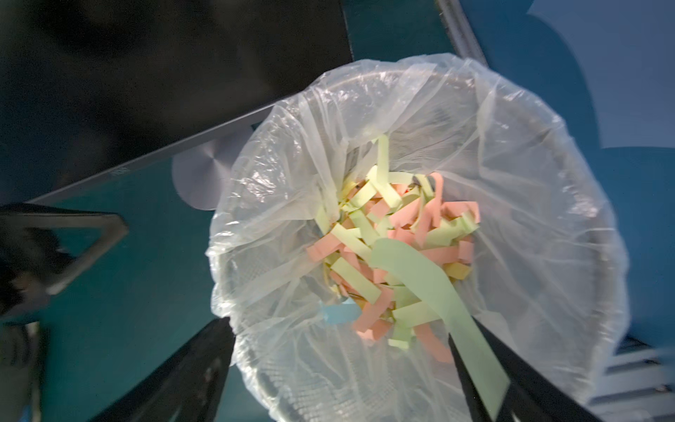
**How far is the lined bin near (547, 153) from the end of the gripper fingers in inches? Roughly is fine. Say it as you would aloud.**
Six inches

